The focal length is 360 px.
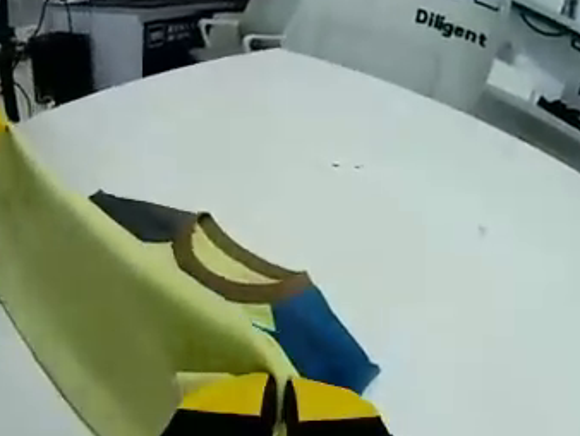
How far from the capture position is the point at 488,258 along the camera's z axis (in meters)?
0.406

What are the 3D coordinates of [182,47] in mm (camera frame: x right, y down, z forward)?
(-703, -1134, 2140)

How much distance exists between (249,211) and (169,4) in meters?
2.183

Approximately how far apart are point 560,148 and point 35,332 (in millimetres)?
2728

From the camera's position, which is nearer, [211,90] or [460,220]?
[460,220]

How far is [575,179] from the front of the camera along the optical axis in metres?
0.735

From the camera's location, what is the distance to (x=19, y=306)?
22.3 cm

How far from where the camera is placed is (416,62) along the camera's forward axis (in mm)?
1022

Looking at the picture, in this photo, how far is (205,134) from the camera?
1.724 ft

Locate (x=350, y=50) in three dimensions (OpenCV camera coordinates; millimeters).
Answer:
(203, -542, 1080)

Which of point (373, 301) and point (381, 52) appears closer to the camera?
point (373, 301)

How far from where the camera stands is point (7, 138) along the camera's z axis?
0.697 ft

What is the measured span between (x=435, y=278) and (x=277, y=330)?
0.189m

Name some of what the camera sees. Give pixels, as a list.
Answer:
- brown collar band (235, 263)
- garment (115, 297)

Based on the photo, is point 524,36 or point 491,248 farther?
point 524,36

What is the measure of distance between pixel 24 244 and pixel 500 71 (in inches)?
82.33

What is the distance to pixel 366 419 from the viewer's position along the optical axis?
0.271 ft

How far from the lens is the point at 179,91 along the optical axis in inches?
25.97
